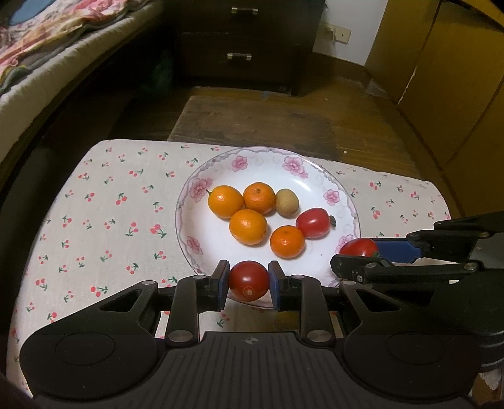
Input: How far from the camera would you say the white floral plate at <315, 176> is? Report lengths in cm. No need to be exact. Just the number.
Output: 27
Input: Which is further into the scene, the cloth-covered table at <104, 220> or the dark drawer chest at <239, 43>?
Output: dark drawer chest
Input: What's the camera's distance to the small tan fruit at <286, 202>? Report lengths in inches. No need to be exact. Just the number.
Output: 10
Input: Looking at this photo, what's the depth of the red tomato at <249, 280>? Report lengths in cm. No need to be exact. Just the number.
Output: 14
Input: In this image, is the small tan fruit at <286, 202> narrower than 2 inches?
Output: Yes.
